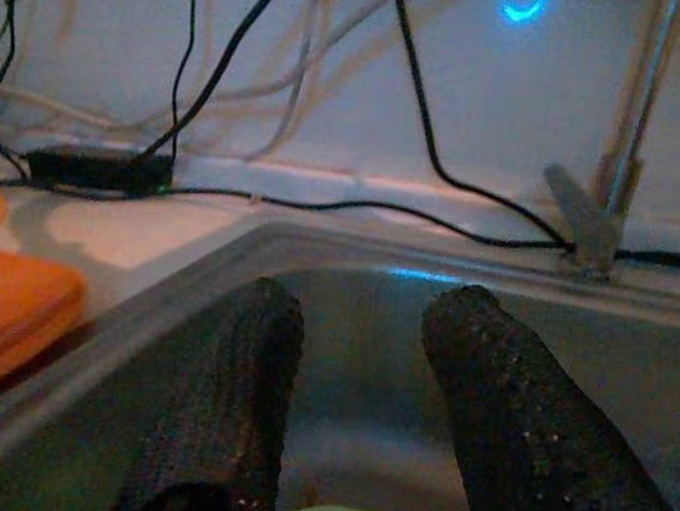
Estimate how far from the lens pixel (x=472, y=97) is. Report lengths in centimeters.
40.2
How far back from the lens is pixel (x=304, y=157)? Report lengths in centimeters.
48.0
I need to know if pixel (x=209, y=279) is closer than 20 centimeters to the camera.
no
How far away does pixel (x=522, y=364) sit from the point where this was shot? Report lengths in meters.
0.072
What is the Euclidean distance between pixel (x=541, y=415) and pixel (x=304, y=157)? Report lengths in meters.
0.435
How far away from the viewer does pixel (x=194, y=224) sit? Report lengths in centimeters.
43.0
